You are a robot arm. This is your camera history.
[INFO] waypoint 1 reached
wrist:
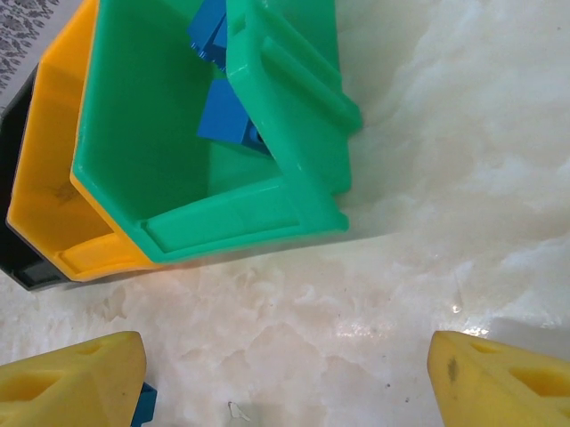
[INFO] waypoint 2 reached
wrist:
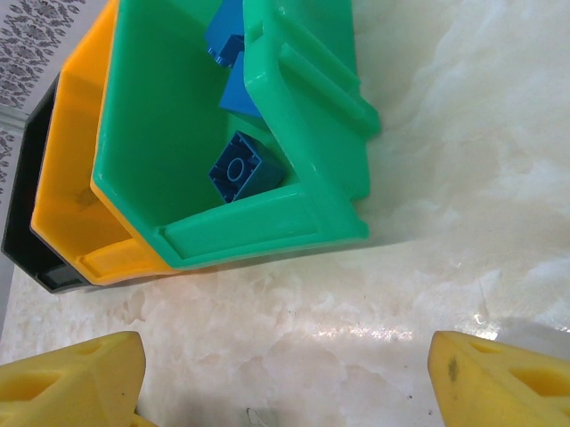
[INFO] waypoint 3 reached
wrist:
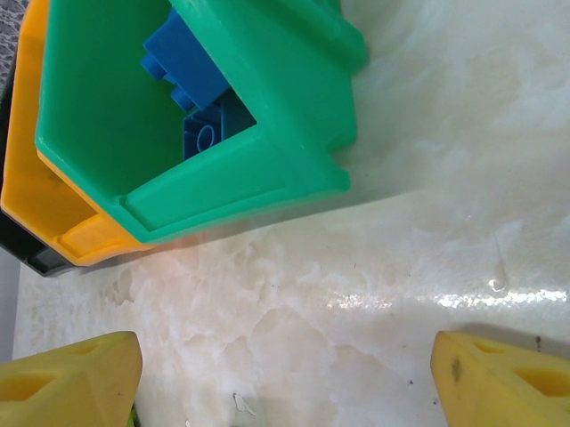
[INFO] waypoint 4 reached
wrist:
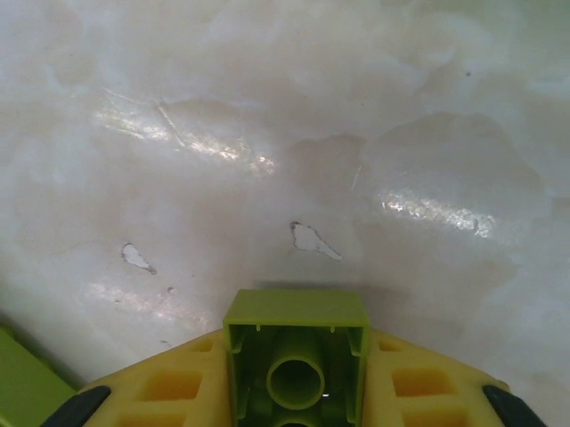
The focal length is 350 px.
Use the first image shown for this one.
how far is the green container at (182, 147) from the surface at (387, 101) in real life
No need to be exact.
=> They're about 12 cm apart.
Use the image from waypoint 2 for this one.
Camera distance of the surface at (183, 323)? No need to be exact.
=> Approximately 24 cm.
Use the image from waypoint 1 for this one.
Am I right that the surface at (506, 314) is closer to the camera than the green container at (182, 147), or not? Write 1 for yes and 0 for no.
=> 1
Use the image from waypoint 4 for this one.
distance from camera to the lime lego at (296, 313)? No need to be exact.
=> 8 cm or so.
